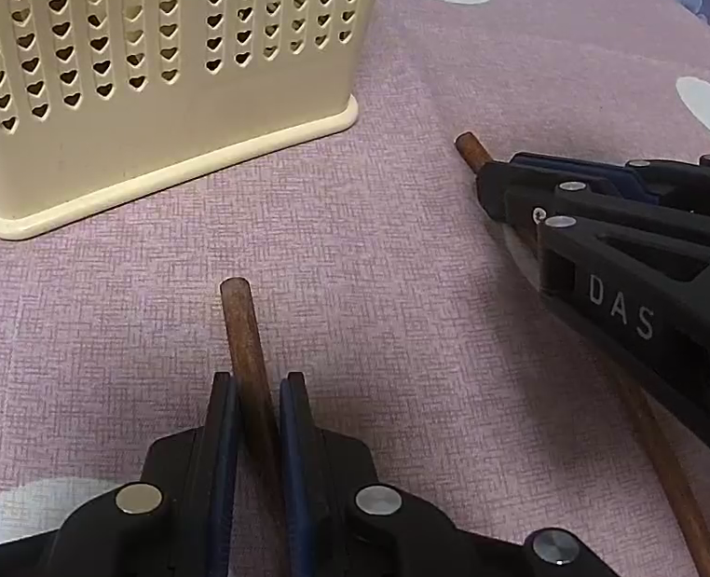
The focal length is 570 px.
(1) Camera distance of the surface at [66, 210] in inches? A rough figure will do.
Solution: 6 in.
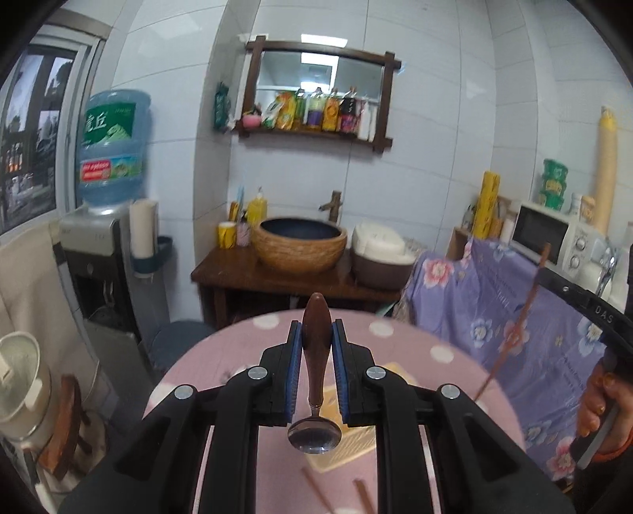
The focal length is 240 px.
(2) Camera distance of the surface at [483, 397] in inches? A rough figure will do.
Solution: 16 in.
